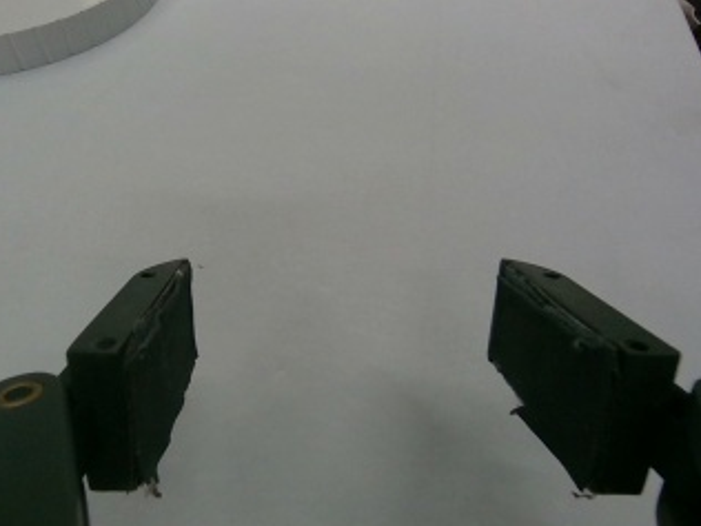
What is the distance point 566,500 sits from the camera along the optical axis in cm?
12.0

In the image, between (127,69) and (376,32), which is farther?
(376,32)

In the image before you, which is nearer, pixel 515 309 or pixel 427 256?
pixel 515 309

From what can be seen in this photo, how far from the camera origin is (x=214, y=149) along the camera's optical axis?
171mm

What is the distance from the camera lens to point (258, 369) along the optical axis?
0.415 ft

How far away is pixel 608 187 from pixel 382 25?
125 mm

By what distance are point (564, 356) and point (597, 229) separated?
10.9 centimetres

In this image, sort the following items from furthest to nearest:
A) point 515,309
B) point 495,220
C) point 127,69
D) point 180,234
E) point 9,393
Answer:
point 127,69 > point 495,220 > point 180,234 > point 515,309 > point 9,393

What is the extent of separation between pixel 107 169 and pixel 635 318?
17.6cm

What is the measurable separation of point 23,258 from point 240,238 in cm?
6.5

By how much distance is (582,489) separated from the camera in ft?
0.248

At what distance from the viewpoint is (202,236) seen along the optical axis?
14.9 cm

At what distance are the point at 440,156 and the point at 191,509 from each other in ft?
0.464

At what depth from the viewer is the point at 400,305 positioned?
0.144 m

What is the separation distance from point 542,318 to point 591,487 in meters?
0.026

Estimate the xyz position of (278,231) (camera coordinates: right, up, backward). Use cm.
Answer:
(-2.3, 1.0, -15.3)

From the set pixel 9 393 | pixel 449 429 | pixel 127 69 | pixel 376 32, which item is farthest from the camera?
pixel 376 32

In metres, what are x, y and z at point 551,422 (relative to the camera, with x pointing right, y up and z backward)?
(0.033, -0.027, -0.083)

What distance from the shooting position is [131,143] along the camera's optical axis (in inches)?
6.59

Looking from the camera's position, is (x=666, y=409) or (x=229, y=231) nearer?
(x=666, y=409)

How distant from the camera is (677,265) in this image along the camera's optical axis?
16.8cm

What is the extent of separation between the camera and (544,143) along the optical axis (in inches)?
7.71

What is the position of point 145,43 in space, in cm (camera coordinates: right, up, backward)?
(-9.0, 9.7, -20.3)
